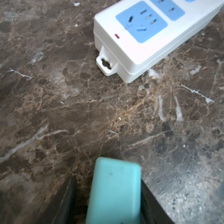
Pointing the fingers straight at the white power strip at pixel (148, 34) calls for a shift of 0.04 metres right and 0.09 metres up.
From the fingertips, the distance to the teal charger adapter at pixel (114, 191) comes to 0.03 metres.
